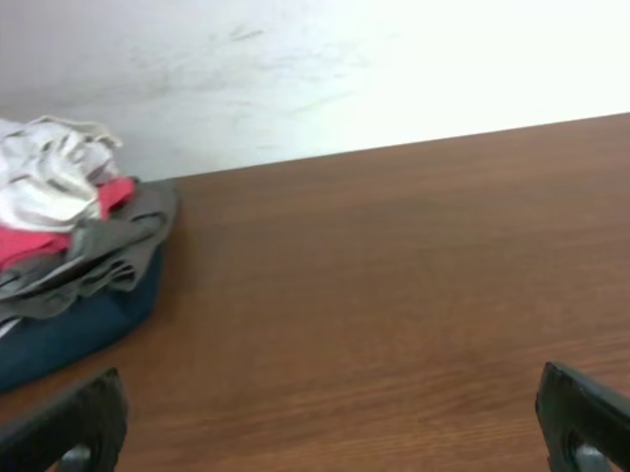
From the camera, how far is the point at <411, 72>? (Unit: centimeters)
approximately 55.2 cm
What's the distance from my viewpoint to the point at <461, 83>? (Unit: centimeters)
approximately 56.1 cm
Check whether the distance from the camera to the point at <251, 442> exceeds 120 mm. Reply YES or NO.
YES
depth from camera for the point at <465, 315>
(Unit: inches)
approximately 12.6 in
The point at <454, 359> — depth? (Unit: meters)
approximately 0.287 m
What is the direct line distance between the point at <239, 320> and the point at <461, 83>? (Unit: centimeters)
approximately 43.0 cm
